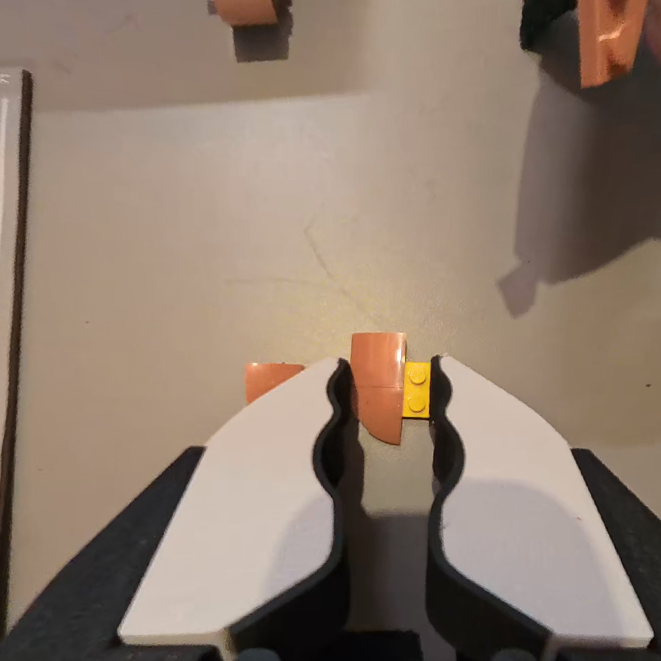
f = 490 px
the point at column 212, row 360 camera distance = 15.2 cm
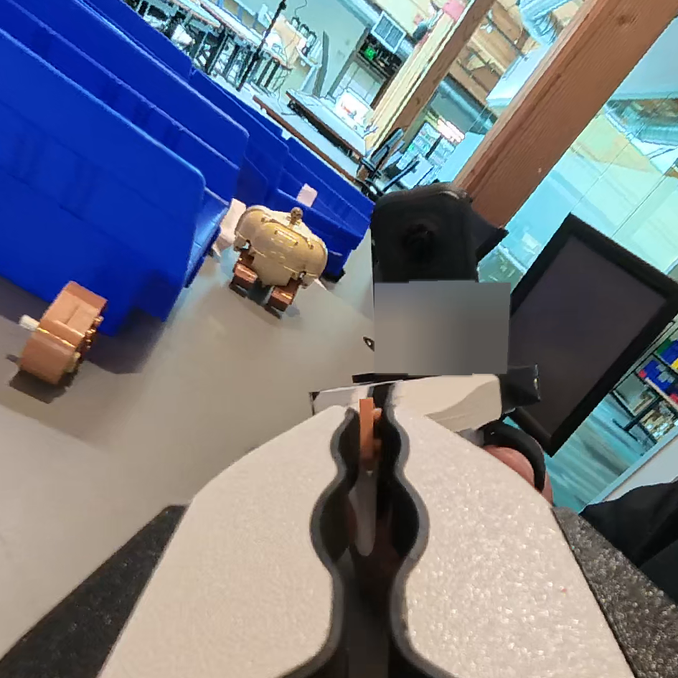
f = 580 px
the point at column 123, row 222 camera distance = 29.4 cm
